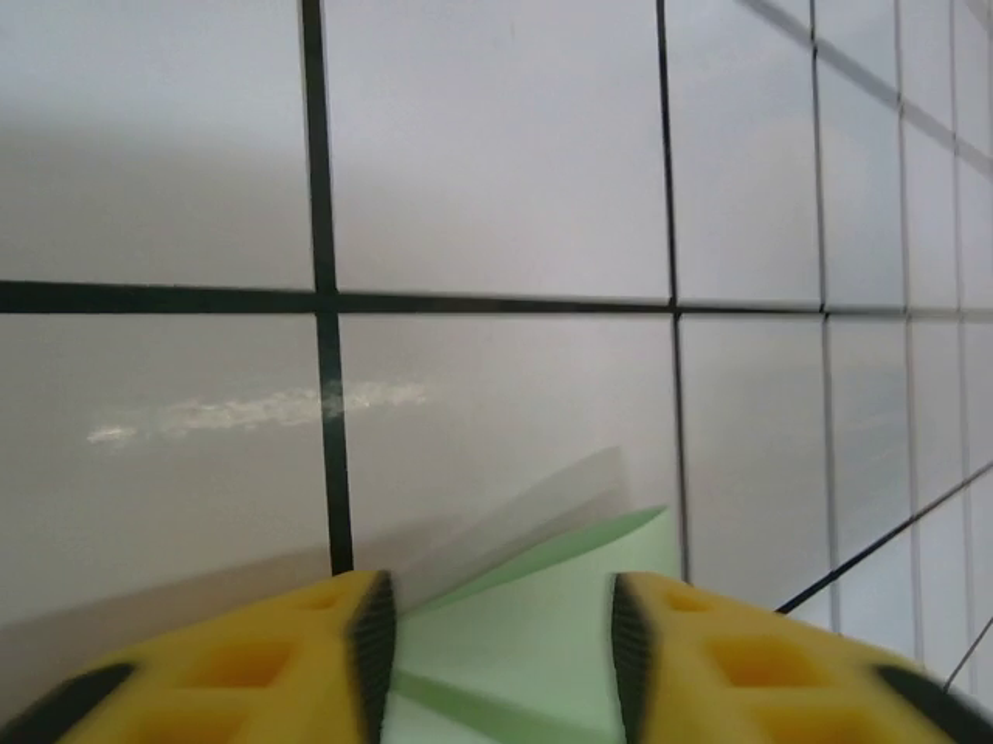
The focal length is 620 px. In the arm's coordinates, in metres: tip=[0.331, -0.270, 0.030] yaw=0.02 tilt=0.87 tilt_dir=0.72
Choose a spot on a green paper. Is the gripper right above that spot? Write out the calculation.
Green paper: at (505, 654)
Going straight down, the gripper lands at: (417, 570)
Offset right in the image: about 0.022 m
Offset up in the image: about -0.020 m
Image right, in the arm's axes = (cos(yaw), sin(yaw)) = (cos(0.02), sin(0.02)) = (1.000, 0.020)
Image up, in the arm's axes = (-sin(yaw), cos(yaw)) = (-0.020, 1.000)
Move = offset right * image right + offset up * image up = 0.022 * (1.000, 0.020) + (-0.020) * (-0.020, 1.000) = (0.022, -0.020) m
Target = tip + move = (0.331, -0.270) + (0.022, -0.020) = (0.353, -0.290) m
Length of the move = sqrt(0.022^2 + (-0.020)^2) = 0.030 m
Lined up (within 0.02 m)? 0.030 >= 0.02, so no
